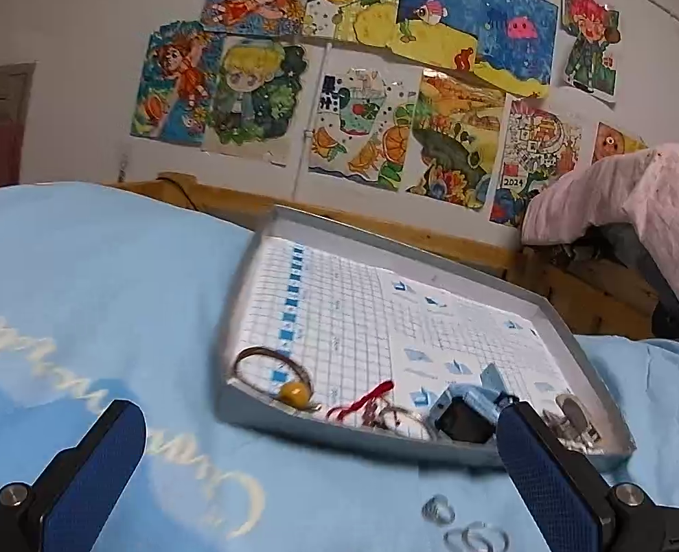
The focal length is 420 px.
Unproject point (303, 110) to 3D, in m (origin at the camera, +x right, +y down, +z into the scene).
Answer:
(-0.095, -0.456, 1.099)

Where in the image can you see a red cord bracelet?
[363,401]

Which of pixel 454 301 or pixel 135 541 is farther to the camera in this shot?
pixel 454 301

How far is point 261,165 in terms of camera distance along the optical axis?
3.733 feet

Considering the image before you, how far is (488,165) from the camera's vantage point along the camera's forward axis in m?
1.127

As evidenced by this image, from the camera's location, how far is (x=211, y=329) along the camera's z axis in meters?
0.274

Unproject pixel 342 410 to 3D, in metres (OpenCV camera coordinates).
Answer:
(0.002, 0.087, 0.265)

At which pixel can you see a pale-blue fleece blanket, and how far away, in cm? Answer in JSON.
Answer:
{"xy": [68, 288], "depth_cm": 23.7}

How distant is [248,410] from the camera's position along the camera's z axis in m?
0.221

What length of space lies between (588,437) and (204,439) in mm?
281

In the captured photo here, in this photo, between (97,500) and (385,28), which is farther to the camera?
(385,28)

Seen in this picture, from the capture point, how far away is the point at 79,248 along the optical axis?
0.283m

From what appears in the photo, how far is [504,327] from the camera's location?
1.455 feet

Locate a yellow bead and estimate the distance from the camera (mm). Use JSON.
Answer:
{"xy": [297, 395], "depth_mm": 238}

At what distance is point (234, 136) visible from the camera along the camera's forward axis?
1118 millimetres

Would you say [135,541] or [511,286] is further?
[511,286]

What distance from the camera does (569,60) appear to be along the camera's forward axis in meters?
1.036

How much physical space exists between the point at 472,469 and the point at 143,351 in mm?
226

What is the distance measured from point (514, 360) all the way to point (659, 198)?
0.468 metres

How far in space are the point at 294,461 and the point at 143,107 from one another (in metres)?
1.203
